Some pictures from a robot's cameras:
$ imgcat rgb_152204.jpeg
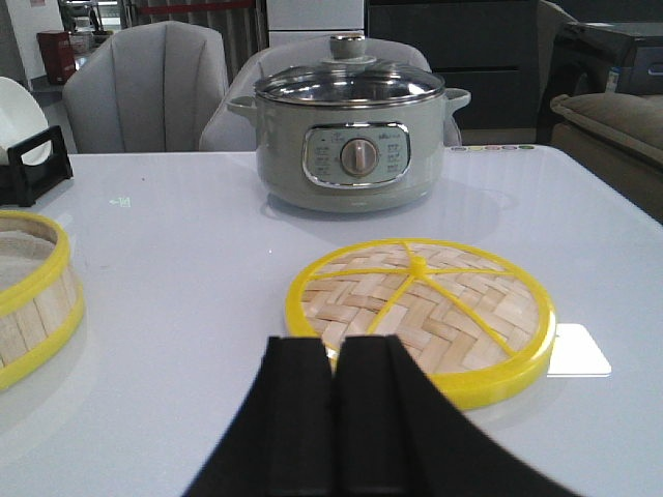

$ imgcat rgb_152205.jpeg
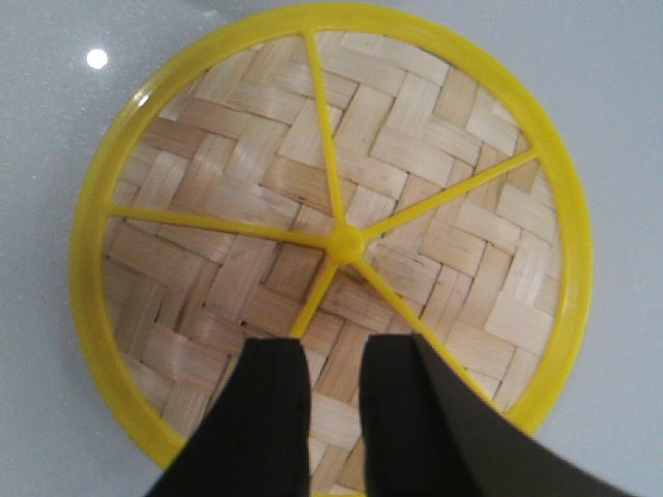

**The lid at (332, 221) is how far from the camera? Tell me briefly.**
I'd say 19 centimetres.

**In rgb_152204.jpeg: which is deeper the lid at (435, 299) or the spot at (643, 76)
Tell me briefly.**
The spot at (643, 76) sits farther back.

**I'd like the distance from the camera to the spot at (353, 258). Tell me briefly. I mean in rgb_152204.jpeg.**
About 48 centimetres from the camera.

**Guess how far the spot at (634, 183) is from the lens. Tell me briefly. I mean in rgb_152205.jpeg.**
Depth: 25 centimetres.

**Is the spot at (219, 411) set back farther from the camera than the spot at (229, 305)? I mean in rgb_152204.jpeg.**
Nope

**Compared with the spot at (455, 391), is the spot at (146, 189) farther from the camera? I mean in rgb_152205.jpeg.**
Yep

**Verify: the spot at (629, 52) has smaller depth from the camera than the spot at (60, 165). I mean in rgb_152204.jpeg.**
Nope

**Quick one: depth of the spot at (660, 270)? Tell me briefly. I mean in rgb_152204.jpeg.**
About 50 centimetres.

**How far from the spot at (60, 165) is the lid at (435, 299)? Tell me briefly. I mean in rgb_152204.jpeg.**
Around 61 centimetres, point to point.

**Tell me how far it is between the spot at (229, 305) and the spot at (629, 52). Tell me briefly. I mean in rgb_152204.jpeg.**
Somewhere around 169 centimetres.

